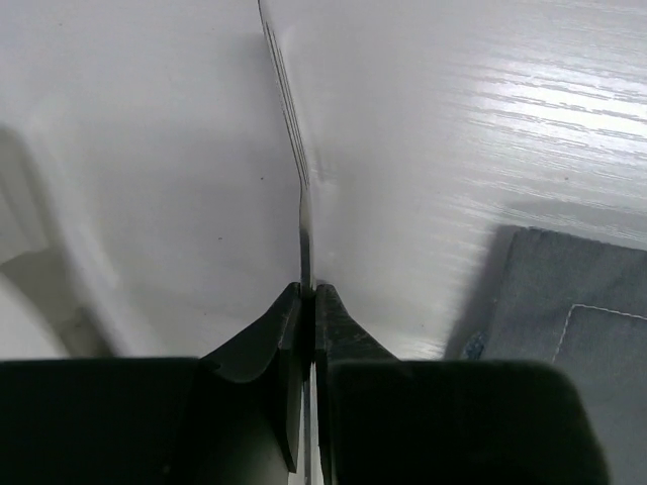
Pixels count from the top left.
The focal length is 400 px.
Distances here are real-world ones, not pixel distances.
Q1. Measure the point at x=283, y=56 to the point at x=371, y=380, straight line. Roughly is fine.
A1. 13 cm.

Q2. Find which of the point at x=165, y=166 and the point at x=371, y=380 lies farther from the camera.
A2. The point at x=165, y=166.

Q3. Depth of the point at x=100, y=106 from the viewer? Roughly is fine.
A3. 15 cm.

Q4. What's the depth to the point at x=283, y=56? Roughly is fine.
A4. 14 cm.

